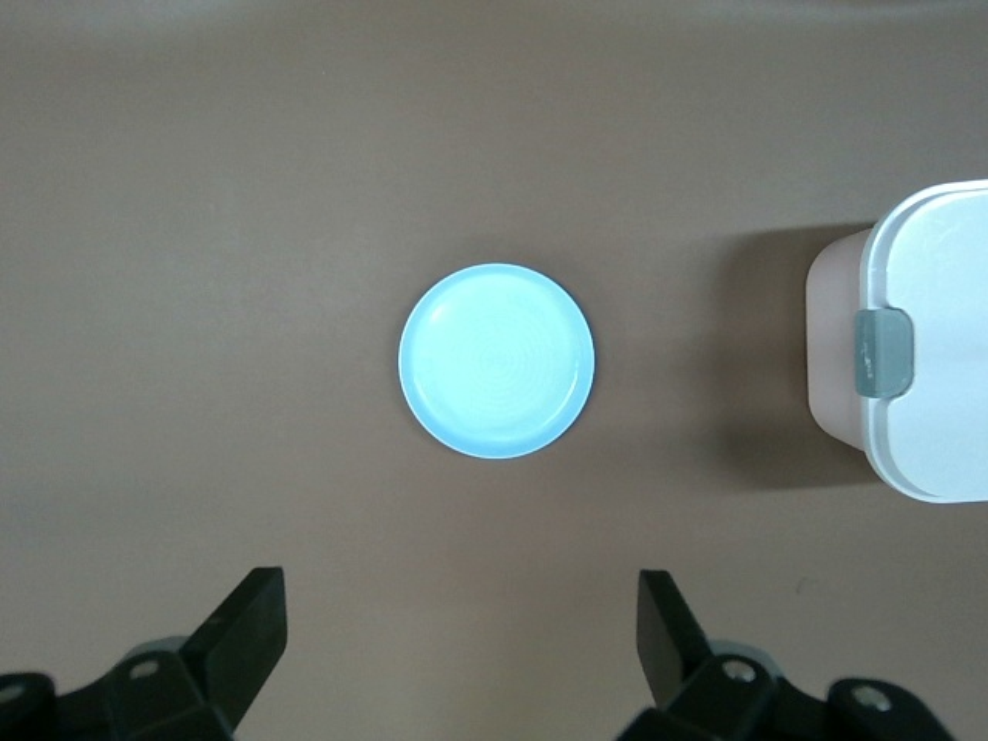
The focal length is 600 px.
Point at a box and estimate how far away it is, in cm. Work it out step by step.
Pixel: (933, 357)
Opposite edges: (896, 206), (896, 490)
Size in pixels = 490 - 206 = 284 px
True size ≈ 21.3 cm
Distance from the camera = focal length × true size / size in pixels = 600 × 21.3 / 284 = 45.0 cm
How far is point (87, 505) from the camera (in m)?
0.60
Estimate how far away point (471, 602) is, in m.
0.61
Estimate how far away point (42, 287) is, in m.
0.58
